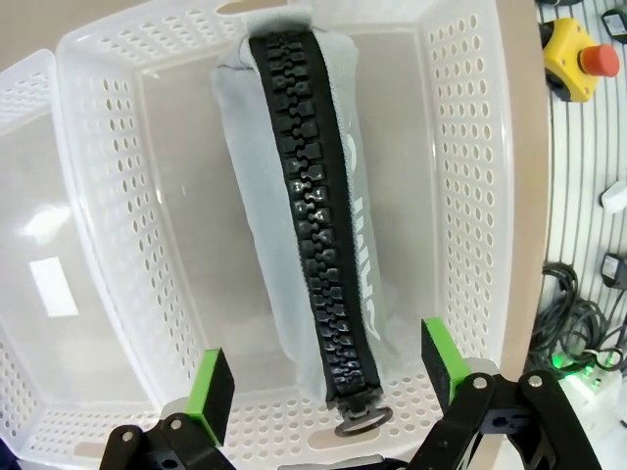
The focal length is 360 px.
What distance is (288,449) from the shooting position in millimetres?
226

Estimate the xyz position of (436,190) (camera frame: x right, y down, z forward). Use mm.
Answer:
(84, -35, 235)

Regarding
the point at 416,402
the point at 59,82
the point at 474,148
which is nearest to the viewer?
the point at 59,82

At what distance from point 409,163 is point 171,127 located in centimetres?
15.6

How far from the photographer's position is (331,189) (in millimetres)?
131

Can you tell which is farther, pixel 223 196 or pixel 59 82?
pixel 223 196

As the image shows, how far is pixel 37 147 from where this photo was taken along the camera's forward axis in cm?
19.5

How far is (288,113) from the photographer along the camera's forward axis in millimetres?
125

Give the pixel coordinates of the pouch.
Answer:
(265,236)

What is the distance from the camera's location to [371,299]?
6.18 inches

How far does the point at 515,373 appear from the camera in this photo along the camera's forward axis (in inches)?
12.09

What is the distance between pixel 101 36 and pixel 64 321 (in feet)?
0.747

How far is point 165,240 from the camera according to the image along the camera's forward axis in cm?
22.4

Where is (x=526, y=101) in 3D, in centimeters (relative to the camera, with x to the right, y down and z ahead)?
(15.9, -10.5, 22.0)

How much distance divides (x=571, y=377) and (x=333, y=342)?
54.8cm

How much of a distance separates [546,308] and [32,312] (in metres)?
0.631

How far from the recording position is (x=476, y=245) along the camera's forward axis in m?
0.200

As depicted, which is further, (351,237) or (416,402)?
(416,402)
